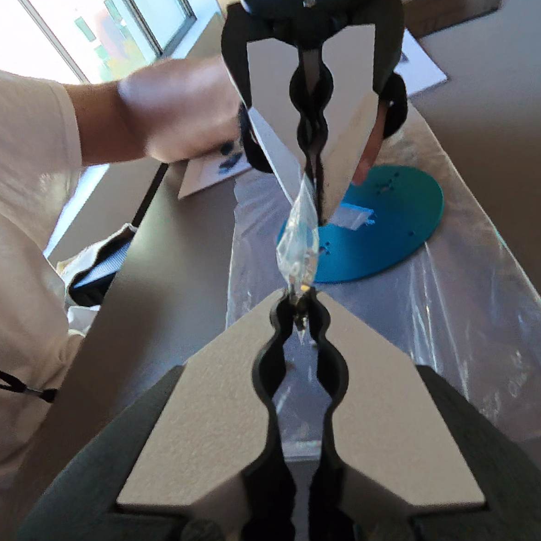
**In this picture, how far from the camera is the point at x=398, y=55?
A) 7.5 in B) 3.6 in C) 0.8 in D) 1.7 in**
A

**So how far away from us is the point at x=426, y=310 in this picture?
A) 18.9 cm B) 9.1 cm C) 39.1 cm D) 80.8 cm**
A

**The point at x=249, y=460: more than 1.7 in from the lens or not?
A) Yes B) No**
A

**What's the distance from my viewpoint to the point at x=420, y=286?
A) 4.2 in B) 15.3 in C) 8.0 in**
C

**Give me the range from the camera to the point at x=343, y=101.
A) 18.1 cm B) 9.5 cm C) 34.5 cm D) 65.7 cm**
A

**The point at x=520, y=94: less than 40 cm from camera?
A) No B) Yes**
B

